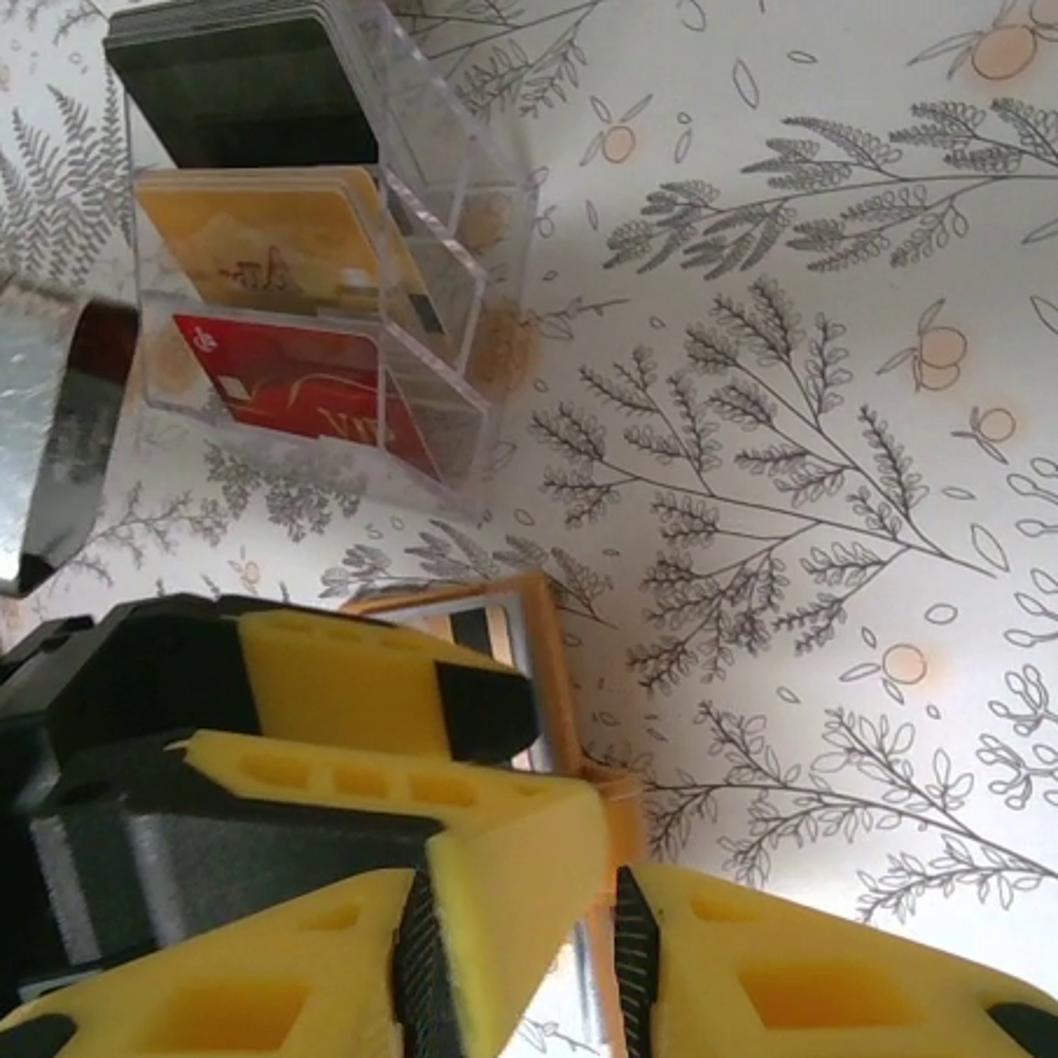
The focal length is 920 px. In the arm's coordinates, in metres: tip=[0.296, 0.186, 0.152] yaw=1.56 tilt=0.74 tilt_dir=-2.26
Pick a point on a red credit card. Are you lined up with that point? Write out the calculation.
Red credit card: at (286, 379)
Where the gripper would land if it went straight down: (875, 708)
Gap right in the picture ≈ -0.153 m
Gap up in the picture ≈ 0.089 m
Picture right, in the arm's axes = (cos(yaw), sin(yaw)) = (cos(1.56), sin(1.56)) = (0.011, 1.000)
Picture up, in the arm's axes = (-sin(yaw), cos(yaw)) = (-1.000, 0.011)
Move = gap right * picture right + gap up * picture up = -0.153 * (0.011, 1.000) + 0.089 * (-1.000, 0.011) = (-0.091, -0.152) m
Target = tip + move = (0.296, 0.186) + (-0.091, -0.152) = (0.205, 0.034) m
Length of the move = sqrt((-0.091)^2 + (-0.152)^2) = 0.177 m
Lined up (within 0.02 m)? 0.177 >= 0.02, so no
